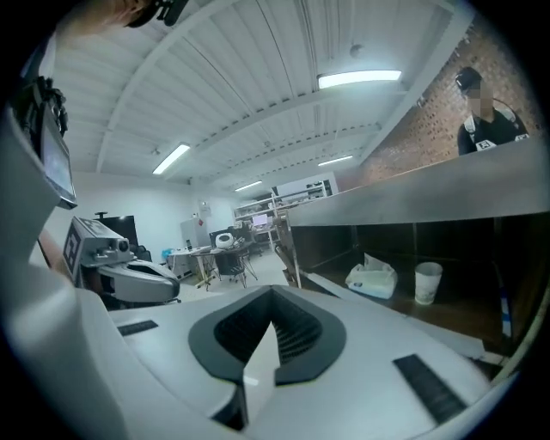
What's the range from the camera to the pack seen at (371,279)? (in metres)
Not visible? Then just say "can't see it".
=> 0.30
